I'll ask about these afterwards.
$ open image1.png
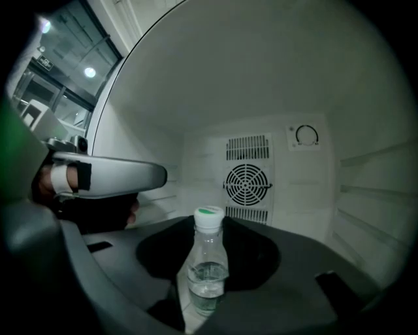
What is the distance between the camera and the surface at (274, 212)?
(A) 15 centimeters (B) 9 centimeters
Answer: A
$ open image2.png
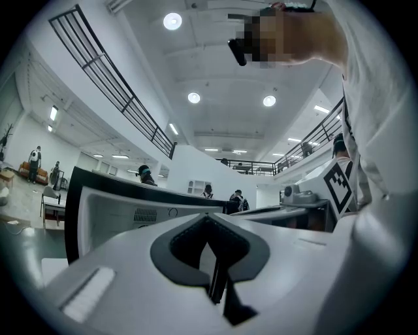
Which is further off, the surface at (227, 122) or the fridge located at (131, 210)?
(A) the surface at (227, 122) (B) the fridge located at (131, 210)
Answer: A
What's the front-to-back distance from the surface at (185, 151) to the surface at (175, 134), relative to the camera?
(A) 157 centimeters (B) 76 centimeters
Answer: A
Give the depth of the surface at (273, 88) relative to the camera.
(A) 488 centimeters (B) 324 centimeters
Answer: B
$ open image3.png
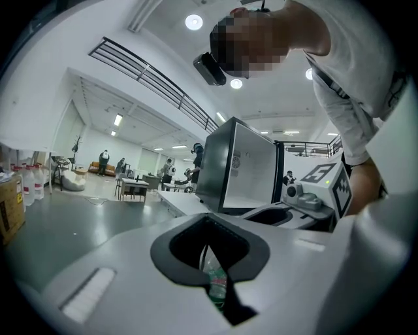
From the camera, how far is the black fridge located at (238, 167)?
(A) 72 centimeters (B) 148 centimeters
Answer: A
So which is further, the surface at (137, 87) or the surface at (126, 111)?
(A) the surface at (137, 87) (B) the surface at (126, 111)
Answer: B
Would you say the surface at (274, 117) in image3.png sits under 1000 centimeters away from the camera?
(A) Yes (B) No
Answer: A
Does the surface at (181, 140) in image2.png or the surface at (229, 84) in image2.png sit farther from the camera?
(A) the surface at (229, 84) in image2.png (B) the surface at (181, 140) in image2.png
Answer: B
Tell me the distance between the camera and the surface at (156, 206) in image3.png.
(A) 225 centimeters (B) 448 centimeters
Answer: A
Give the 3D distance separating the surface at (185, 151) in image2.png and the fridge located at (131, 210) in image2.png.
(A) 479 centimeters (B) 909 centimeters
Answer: A
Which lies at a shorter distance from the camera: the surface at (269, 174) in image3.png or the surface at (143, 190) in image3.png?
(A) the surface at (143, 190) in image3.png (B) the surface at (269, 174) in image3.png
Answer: B
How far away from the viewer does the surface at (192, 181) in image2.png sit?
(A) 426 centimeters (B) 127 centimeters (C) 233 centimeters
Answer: A
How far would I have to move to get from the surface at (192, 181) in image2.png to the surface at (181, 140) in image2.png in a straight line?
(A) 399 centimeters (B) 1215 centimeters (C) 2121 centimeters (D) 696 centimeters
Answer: A
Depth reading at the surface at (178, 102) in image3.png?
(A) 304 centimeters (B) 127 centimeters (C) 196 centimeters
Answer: A
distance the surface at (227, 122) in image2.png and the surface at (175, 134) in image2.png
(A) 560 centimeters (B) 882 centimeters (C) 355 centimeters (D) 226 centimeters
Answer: C
